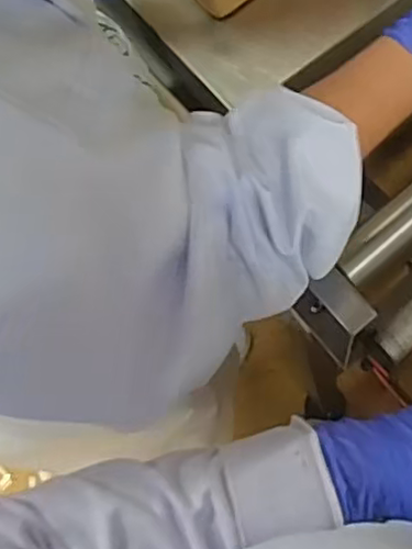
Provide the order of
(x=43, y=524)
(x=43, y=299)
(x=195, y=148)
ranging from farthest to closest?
(x=195, y=148), (x=43, y=524), (x=43, y=299)

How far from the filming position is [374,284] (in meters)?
0.632

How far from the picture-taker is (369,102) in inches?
19.02

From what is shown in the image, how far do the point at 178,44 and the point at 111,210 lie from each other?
45.4 cm

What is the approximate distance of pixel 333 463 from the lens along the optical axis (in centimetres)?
39.5

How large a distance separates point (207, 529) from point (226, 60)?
0.544 meters

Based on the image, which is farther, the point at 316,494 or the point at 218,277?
the point at 218,277

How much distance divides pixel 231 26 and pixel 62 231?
514 millimetres

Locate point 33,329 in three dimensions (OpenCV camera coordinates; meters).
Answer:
(-0.075, 0.021, 0.337)

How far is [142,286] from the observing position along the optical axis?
400 mm

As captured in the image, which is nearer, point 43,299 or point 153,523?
point 43,299

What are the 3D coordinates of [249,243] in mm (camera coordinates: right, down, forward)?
(30, -22, 470)

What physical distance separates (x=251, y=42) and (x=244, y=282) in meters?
0.399

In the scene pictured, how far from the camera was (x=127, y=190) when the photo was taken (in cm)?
37.4

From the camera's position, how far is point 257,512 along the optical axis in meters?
0.391

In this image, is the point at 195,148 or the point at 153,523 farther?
the point at 195,148

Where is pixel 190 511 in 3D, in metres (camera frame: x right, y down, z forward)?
(-0.004, 0.114, 0.387)

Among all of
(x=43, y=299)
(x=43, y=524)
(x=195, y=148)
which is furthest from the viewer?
(x=195, y=148)

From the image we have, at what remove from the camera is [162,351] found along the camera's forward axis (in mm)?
411

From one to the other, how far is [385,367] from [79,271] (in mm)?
342

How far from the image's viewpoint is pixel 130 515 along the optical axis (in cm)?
38.3

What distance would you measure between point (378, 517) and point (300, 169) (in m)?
0.204

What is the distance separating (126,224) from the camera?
379 millimetres
